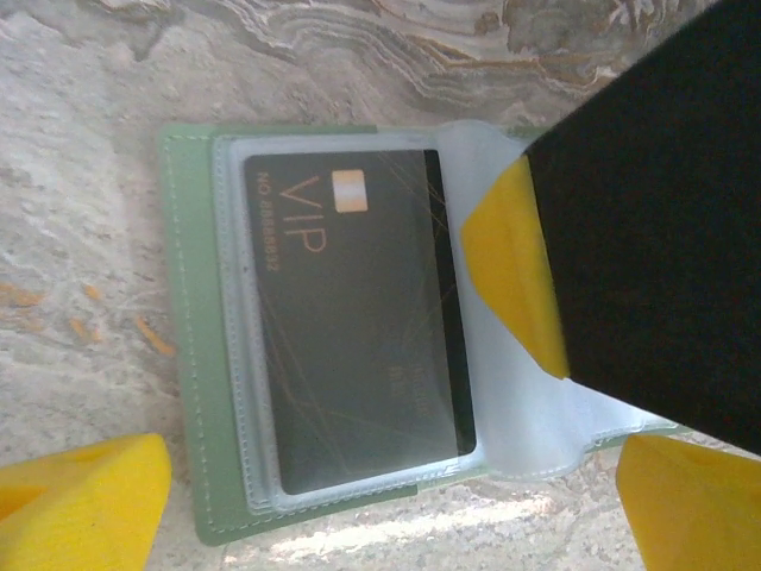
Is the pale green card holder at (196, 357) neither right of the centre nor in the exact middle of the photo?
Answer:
yes
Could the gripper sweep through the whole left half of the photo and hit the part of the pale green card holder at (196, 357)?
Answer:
yes
